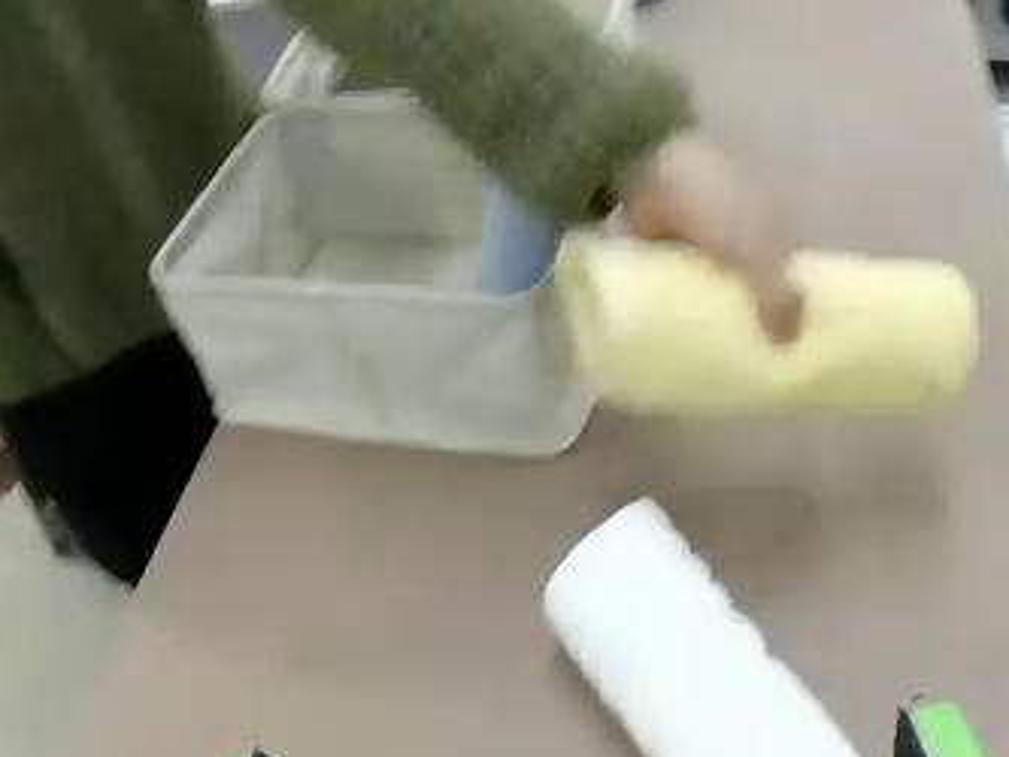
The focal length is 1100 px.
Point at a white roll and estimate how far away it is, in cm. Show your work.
Location: (710, 691)
Edge pixels: (643, 754), (776, 659)
Apparent span = sqrt((776 - 643)**2 + (754 - 659)**2) = 163 px
Real span ~ 8.2 cm
Distance from the camera = focal length * real span / apparent span = 1100 * 8.2 / 163 = 55.3 cm
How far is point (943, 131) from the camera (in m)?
0.90
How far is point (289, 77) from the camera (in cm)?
88.1
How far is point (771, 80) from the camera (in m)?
0.99
